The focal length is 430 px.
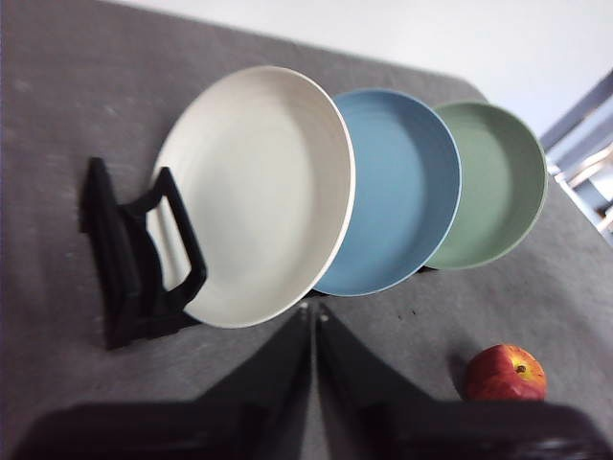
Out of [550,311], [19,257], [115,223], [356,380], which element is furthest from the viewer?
[550,311]

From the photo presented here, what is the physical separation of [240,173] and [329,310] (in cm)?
16.9

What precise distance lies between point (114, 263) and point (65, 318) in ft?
0.223

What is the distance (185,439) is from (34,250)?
354 millimetres

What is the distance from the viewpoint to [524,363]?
17.04 inches

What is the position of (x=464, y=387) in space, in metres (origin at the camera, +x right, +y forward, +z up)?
(0.159, 0.463, -0.166)

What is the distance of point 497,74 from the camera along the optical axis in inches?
40.69

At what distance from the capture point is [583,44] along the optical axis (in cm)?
105.2

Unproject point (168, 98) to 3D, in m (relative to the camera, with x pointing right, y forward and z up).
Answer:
(-0.175, 0.523, 0.159)

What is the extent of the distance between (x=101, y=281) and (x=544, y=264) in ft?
2.114

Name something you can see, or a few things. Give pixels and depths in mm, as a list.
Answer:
- yellow plate [260,192]: 357 mm
- apple [507,375]: 421 mm
- rack [145,260]: 353 mm

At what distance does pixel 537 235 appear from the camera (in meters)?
0.748

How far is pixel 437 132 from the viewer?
380mm

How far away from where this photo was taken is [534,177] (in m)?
0.465

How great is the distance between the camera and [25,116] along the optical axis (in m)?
0.414

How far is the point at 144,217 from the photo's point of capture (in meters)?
0.371

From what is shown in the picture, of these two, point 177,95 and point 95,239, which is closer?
point 95,239

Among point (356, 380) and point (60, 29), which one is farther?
point (60, 29)
